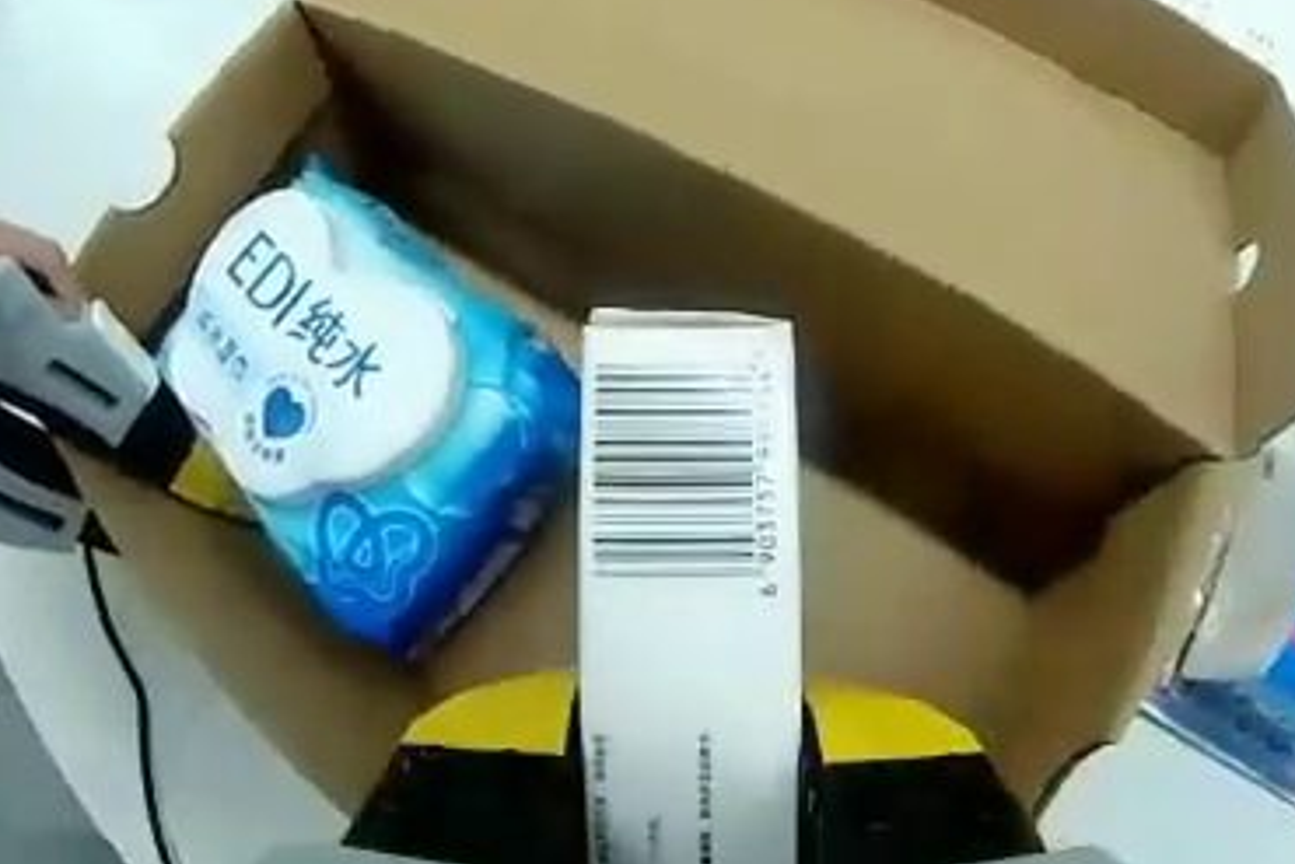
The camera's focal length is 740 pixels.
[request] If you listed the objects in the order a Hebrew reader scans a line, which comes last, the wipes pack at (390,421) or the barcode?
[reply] The wipes pack
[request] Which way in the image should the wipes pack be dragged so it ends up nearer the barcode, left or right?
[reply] Right
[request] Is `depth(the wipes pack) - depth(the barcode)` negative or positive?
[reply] Positive
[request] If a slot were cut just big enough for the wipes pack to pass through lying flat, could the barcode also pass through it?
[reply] Yes
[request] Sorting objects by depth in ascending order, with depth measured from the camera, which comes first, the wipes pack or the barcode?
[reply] The barcode
